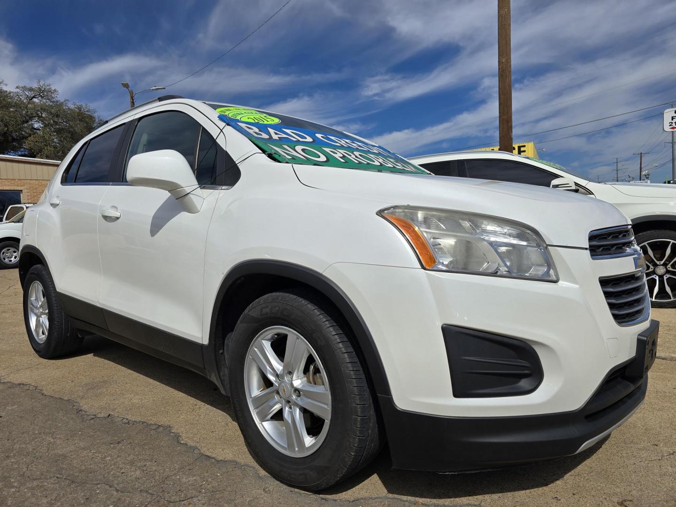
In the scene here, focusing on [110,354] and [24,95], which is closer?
[110,354]

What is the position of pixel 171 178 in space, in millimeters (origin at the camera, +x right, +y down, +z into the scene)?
(-760, -342, 2285)

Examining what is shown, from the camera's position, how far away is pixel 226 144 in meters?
2.43

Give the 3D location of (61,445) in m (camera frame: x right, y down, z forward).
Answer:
(-1.35, 0.94, 2.44)

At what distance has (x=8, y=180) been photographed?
854 inches

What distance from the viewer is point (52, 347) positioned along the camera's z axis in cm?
373

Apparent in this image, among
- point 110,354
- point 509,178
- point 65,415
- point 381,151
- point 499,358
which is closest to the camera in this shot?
point 499,358

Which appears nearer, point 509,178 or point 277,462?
point 277,462

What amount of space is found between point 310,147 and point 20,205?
48.2ft

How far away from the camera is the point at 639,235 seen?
16.6 ft

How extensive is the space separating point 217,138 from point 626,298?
1.93 metres

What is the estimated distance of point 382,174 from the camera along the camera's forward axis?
204 centimetres

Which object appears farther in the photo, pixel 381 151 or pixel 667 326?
pixel 667 326

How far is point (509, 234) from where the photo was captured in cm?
169

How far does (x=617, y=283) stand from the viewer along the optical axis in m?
1.83

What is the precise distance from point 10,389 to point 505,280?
10.6ft

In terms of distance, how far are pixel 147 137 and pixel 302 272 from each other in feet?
5.67

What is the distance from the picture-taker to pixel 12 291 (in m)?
7.98

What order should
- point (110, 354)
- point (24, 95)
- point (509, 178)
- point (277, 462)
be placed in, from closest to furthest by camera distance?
point (277, 462), point (110, 354), point (509, 178), point (24, 95)

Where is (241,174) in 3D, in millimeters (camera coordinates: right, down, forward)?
(-442, -362, 2291)

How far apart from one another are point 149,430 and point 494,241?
2010 mm

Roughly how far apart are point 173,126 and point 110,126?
0.92 m

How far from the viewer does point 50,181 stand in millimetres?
4000
